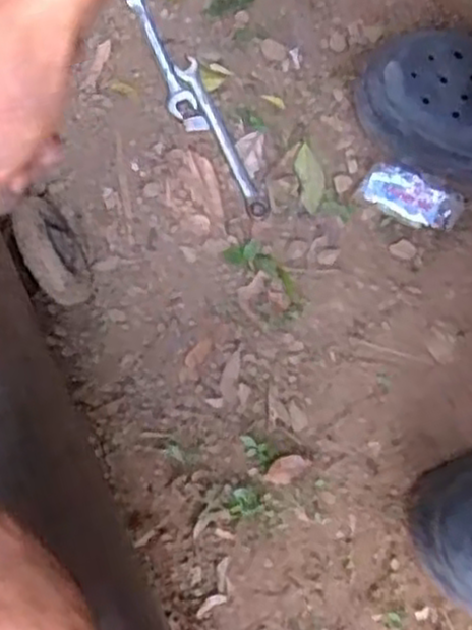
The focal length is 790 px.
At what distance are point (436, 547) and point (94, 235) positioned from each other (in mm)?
358

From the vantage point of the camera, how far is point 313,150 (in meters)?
0.68

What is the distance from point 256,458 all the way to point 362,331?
133mm

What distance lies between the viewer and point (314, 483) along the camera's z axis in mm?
648

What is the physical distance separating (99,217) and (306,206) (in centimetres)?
18.1

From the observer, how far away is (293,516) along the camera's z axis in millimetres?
645

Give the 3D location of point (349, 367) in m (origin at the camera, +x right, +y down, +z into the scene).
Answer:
(0.092, 0.039, 0.661)

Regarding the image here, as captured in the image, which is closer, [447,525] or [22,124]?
[22,124]

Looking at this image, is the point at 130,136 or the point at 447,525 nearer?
the point at 447,525

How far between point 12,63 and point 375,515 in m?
0.48

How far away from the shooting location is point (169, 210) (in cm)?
67.9

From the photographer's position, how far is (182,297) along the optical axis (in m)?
0.67

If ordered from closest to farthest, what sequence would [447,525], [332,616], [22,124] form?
[22,124] < [447,525] < [332,616]

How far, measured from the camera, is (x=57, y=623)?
265 mm

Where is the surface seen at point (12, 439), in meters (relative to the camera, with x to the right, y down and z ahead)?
(-0.117, 0.062, 0.422)

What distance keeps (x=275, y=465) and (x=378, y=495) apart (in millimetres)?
86

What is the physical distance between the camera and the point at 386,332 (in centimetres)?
66.3

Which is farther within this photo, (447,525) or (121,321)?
(121,321)

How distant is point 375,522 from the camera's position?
2.129 ft

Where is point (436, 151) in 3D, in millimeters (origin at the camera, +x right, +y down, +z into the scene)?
(162, -134, 627)

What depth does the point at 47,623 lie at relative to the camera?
0.26 meters

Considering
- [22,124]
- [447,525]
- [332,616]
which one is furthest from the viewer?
[332,616]

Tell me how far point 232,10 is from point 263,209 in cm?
19.3
